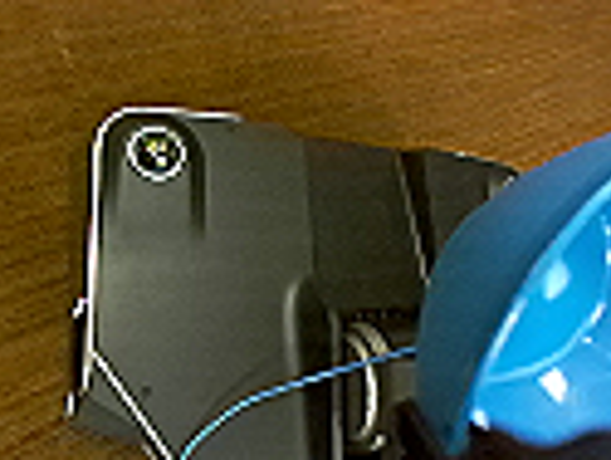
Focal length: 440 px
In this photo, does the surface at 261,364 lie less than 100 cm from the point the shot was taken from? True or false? True
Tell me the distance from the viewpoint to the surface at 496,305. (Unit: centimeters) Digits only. 14
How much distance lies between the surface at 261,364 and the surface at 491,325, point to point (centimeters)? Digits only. 36
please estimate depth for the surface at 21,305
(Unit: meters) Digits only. 0.66
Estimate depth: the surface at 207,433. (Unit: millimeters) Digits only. 425
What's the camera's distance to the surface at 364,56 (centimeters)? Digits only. 90
